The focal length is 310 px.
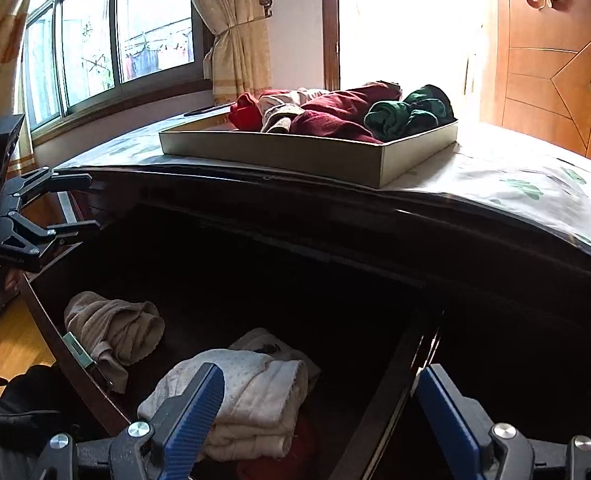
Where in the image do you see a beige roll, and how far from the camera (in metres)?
(113,326), 0.266 metres

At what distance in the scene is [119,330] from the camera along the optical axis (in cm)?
26.6

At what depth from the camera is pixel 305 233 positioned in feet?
0.778

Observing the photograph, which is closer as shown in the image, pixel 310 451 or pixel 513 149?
pixel 310 451

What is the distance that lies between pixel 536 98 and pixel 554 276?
1.128 metres

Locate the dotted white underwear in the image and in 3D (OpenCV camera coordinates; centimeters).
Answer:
(242,401), at (-3.0, 8.5, 14.7)

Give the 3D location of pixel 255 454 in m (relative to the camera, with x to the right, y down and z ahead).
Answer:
(-0.024, 0.114, 0.134)

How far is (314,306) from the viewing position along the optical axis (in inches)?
12.38

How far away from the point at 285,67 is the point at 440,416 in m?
1.471

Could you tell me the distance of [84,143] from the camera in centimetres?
143.7

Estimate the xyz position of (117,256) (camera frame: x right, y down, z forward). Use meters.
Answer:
(-0.254, 0.015, 0.386)

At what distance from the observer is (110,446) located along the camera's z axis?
57mm

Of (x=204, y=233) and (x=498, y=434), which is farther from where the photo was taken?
(x=204, y=233)

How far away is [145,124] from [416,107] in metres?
1.471

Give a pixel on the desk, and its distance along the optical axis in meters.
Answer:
(540,192), 0.197 meters

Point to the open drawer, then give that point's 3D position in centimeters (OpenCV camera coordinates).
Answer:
(83, 381), at (-14.5, 8.7, 15.3)

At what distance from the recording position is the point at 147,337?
11.07 inches

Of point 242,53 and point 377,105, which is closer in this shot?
point 377,105

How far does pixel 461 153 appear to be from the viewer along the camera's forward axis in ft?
0.943

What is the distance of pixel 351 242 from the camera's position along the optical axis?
217 mm

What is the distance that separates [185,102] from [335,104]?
1.232 meters
